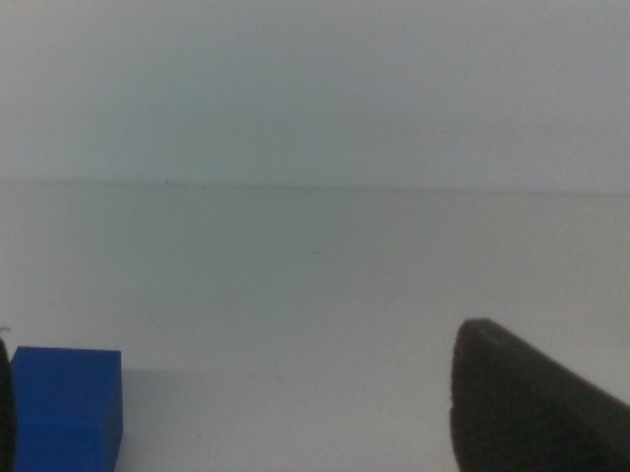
Operator: Does the blue cube at pixel column 66, row 409 lie closer than 3.4 inches to the tips of the claw?
Robot: No
